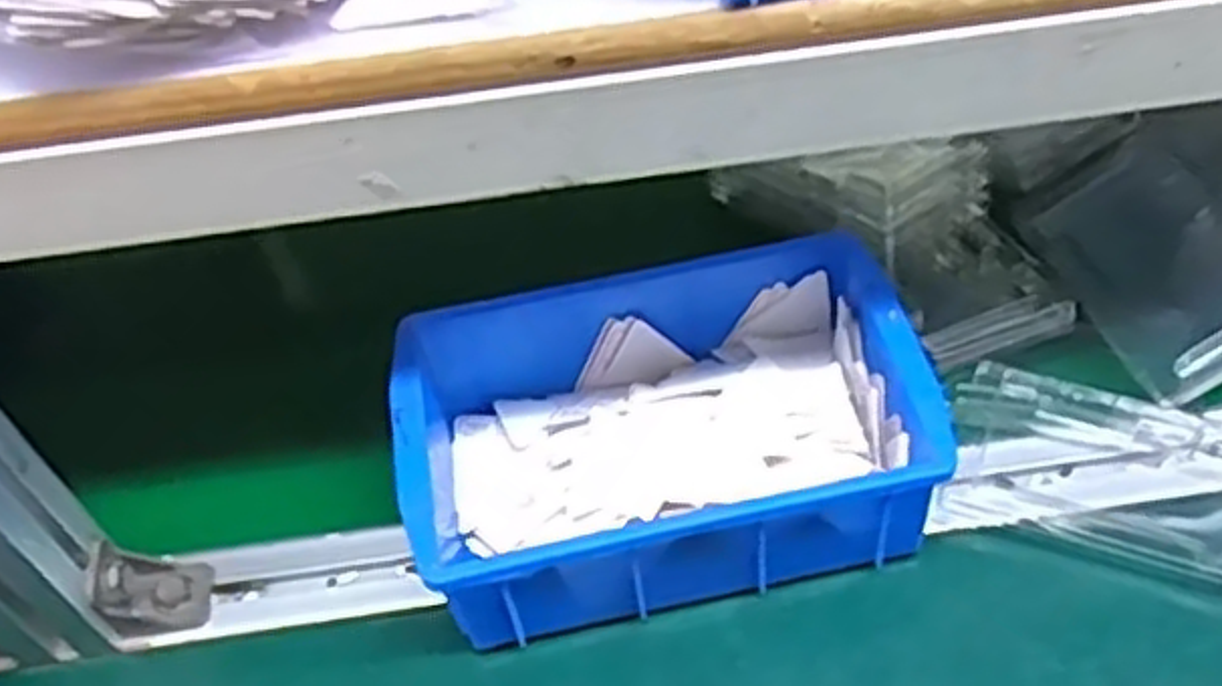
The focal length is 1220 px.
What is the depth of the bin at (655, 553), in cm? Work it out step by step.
Edge pixels: (394, 494), (941, 383)
Actual size ≈ 22.8 cm
Size in the image = √((941 − 394)² + (494 − 383)²) = 558 px
Depth = focal length × actual size / size in the image = 1220 × 22.8 / 558 = 49.8 cm
